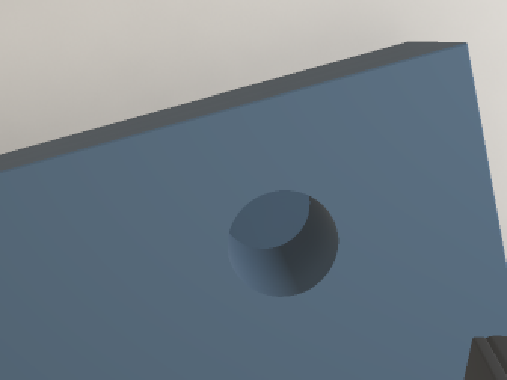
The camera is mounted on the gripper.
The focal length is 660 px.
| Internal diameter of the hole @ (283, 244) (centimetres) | 3 centimetres |
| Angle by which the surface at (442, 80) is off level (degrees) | 0° |
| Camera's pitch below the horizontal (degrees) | 76° |
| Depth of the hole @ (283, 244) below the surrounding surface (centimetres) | 4 centimetres |
